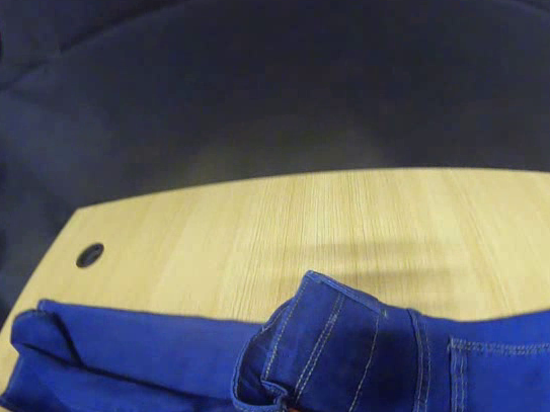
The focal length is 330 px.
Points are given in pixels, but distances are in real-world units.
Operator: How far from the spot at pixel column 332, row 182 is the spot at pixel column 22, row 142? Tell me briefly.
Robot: Straight line: 53.7 cm.
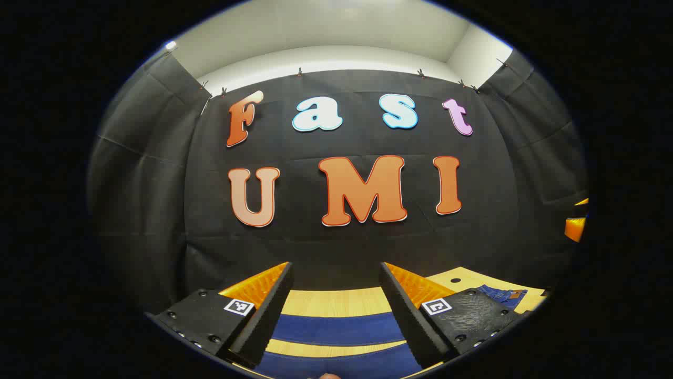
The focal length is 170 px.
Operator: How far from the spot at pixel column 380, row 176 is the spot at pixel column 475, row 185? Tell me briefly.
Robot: Straight line: 64.6 cm.
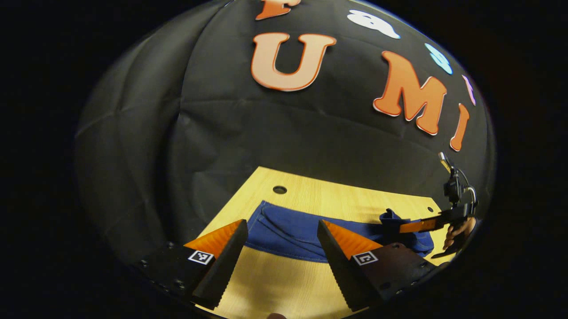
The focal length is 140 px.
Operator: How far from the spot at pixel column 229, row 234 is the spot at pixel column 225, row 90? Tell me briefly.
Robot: Straight line: 46.5 cm.
